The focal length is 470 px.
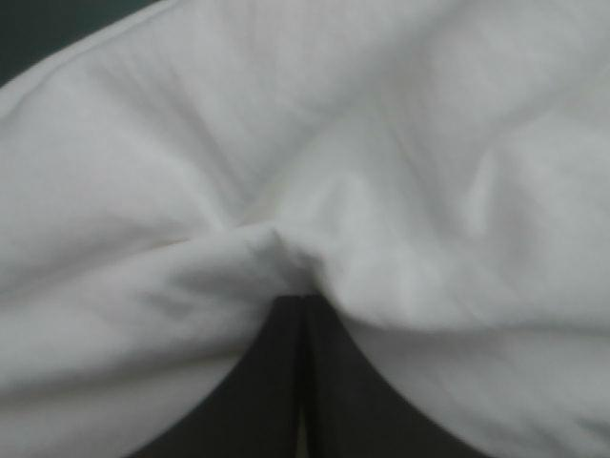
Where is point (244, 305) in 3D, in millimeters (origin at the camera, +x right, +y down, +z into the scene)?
(-15, 26, 120)

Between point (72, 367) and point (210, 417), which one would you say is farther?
point (72, 367)

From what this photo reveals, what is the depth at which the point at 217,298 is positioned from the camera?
0.118 meters

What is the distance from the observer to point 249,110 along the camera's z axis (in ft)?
0.398

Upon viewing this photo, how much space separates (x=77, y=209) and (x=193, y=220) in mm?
27

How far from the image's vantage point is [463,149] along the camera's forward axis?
0.405ft

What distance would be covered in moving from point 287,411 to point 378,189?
66 mm

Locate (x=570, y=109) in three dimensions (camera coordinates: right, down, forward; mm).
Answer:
(71, -26, 127)

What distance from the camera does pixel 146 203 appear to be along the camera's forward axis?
4.57 inches

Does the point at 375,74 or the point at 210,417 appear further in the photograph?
the point at 375,74

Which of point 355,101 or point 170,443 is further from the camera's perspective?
point 355,101

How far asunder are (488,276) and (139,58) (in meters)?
0.103

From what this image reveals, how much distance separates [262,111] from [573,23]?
0.087 metres

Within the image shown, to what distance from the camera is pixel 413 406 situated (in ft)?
0.236

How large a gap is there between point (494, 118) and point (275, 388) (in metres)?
0.089

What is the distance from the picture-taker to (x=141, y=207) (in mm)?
116

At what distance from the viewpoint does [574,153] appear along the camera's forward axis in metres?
0.121

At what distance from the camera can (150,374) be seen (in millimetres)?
118

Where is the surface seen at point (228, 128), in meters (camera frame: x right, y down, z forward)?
(-0.019, -0.020, 0.121)

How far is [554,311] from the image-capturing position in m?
0.115

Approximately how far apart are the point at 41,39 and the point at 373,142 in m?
0.089
